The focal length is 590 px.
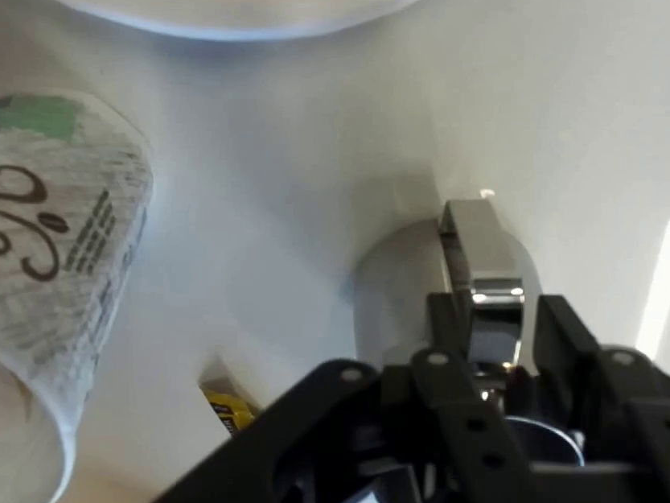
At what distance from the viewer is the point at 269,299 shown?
0.254 m

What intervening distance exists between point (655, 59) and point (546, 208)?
0.062 metres

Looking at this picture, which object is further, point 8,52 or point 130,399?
point 130,399

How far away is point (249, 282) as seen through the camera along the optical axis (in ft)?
0.816

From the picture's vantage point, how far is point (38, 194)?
153 mm

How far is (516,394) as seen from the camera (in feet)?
0.507

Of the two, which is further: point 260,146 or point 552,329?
point 260,146

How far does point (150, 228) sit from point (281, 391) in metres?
0.104

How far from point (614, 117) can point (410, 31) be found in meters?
0.076

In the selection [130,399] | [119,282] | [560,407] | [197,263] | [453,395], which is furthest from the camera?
[130,399]

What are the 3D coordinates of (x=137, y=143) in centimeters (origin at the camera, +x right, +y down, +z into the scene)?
(-6.8, -3.7, 21.1)

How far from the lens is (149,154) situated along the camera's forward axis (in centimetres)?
21.6

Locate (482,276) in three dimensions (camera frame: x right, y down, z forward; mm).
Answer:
(38, 6, 150)

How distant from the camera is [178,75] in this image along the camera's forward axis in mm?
199

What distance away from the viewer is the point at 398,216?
0.225 metres

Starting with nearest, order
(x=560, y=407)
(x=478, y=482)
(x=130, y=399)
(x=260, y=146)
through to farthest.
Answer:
(x=478, y=482) < (x=560, y=407) < (x=260, y=146) < (x=130, y=399)

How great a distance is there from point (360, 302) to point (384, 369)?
0.320 ft

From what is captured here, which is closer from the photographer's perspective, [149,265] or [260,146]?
[260,146]

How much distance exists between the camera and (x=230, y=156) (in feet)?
0.705

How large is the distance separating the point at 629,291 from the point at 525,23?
0.410 ft

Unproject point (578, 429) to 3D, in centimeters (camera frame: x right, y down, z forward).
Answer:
(5.7, 4.2, 13.3)

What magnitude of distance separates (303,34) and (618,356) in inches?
4.68

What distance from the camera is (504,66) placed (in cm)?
18.9
